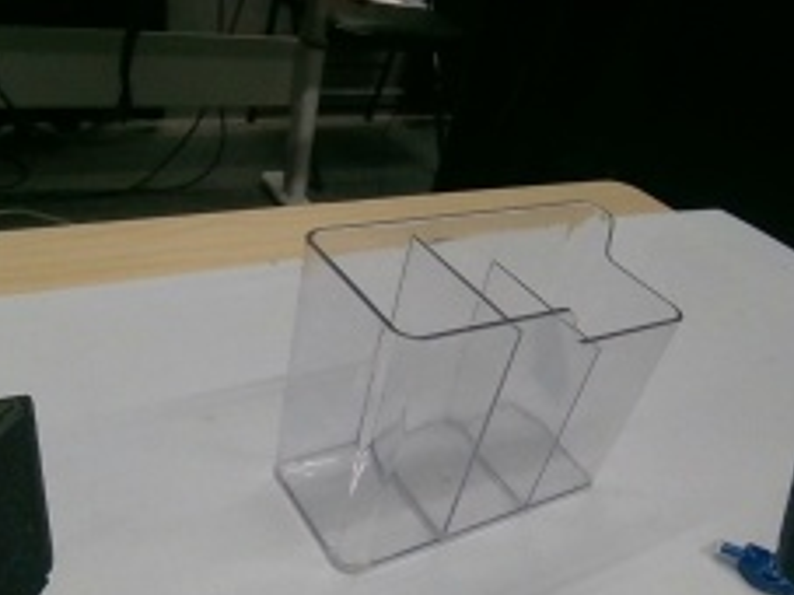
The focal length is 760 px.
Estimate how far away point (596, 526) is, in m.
0.30
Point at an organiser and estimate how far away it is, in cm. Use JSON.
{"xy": [463, 400], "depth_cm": 22.9}
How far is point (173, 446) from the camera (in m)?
0.30
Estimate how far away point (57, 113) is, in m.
1.90
